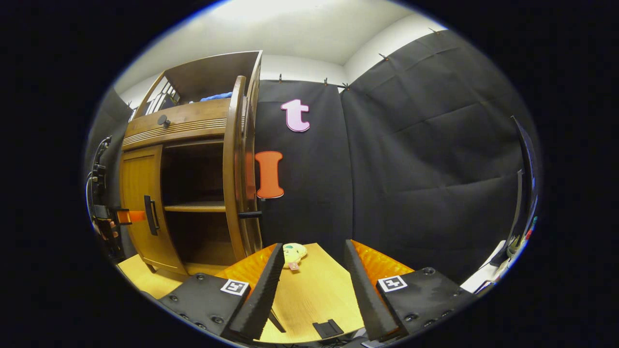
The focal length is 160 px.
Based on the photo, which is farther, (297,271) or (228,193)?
(297,271)

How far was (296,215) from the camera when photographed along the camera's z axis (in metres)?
1.008

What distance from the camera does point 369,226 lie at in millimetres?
908

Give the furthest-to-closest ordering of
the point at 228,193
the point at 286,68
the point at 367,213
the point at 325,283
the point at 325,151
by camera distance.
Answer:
1. the point at 286,68
2. the point at 325,151
3. the point at 367,213
4. the point at 325,283
5. the point at 228,193

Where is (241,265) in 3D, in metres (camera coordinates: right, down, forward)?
(-0.054, 0.078, 0.094)

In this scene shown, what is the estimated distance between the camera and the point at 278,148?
100.3cm

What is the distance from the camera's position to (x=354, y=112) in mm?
1054

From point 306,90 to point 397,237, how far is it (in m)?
1.370

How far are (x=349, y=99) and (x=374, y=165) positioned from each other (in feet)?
2.210

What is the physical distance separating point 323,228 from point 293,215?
0.780 feet

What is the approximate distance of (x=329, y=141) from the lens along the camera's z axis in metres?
1.086

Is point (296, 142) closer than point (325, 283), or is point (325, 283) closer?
point (325, 283)

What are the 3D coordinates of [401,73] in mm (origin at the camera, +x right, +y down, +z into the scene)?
(549, -713, 602)

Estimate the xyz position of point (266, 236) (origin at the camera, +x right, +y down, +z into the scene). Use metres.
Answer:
(-0.305, 0.462, 0.961)

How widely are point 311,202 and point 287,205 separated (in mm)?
158

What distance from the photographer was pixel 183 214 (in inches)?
25.44

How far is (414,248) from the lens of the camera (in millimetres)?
593

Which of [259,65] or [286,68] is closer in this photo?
[259,65]

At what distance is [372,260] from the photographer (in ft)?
0.310

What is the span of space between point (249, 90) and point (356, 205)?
3.244 feet

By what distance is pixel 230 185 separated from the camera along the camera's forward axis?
14.7cm

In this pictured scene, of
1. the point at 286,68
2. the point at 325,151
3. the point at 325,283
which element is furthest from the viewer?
the point at 286,68

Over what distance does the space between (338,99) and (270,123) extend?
63.6 cm
